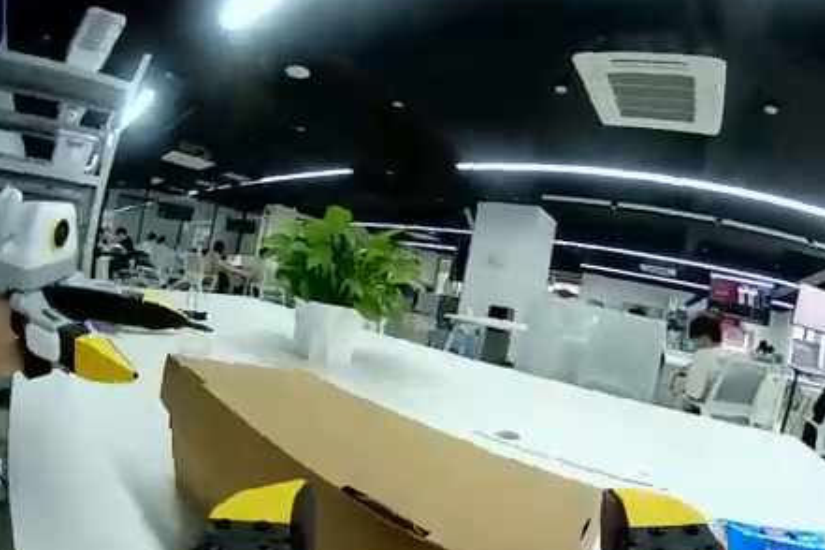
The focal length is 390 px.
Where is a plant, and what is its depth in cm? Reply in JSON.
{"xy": [335, 262], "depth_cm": 76.7}
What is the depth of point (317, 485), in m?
0.140
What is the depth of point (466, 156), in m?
4.104
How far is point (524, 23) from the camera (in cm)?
188.1
